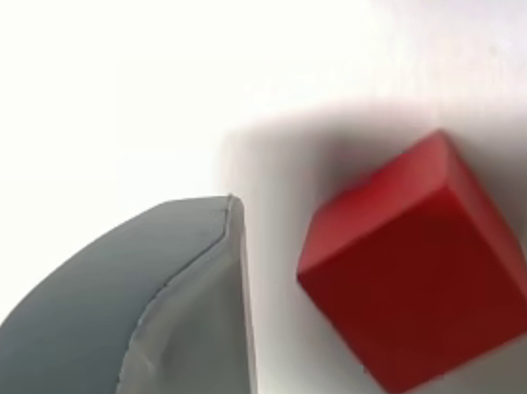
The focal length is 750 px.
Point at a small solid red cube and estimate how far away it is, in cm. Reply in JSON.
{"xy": [414, 264], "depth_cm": 16.0}
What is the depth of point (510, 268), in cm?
16.0
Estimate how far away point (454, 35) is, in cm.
17.5
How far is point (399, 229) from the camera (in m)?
0.158
